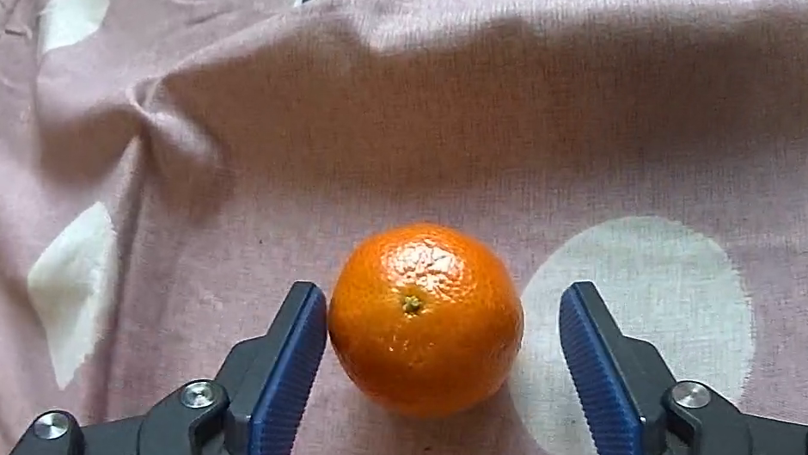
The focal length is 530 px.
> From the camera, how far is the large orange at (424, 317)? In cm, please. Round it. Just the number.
11
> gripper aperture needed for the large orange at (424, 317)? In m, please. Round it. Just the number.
0.04
